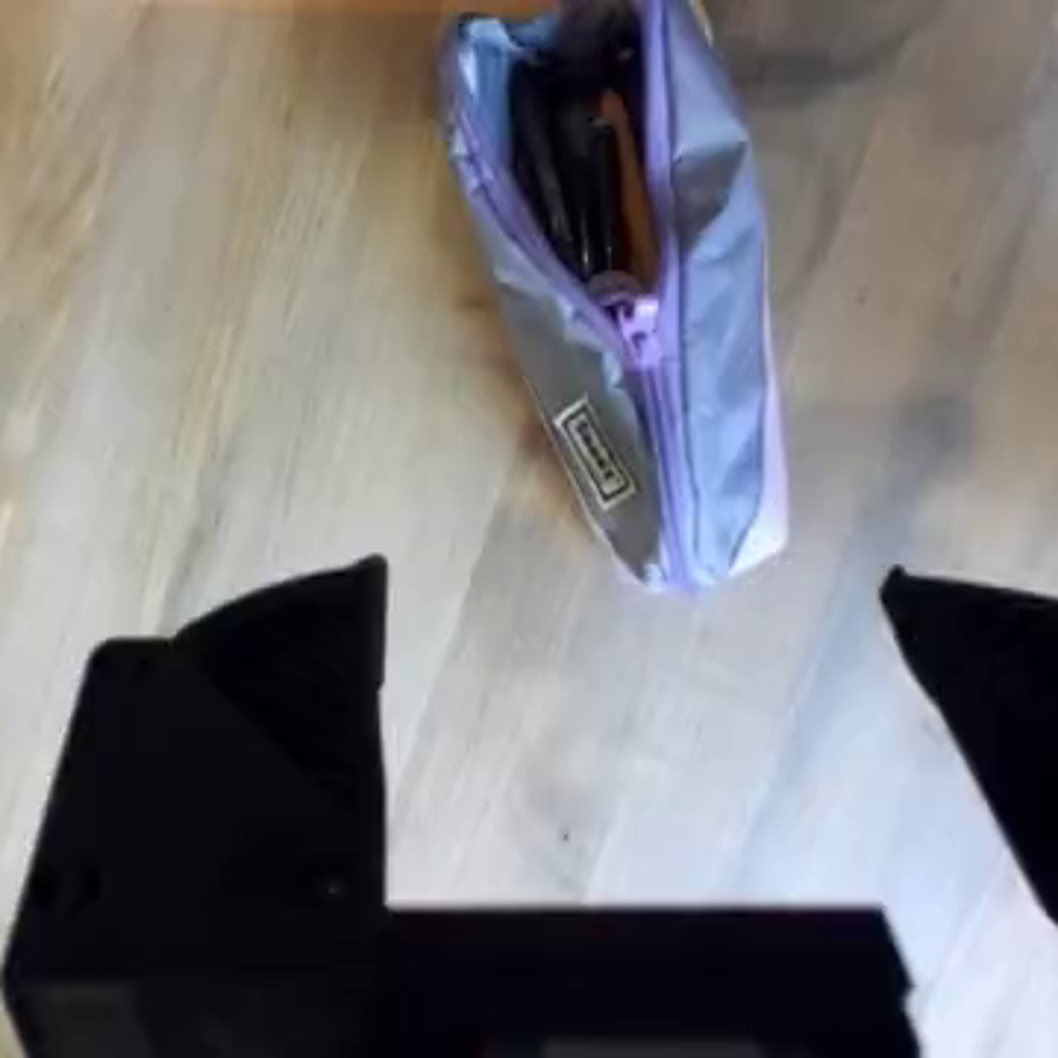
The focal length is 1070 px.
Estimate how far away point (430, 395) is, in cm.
47.0
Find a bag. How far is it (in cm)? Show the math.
Position in the image: (665, 295)
Endpoints: (503, 328), (765, 243)
Apparent span = √((765 - 503)² + (328 - 243)²) = 275 px
Physical span ≈ 9.5 cm
Depth = focal length × physical span / apparent span = 1070 × 9.5 / 275 = 37.0 cm
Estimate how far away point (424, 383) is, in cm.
47.1
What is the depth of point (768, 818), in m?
0.43
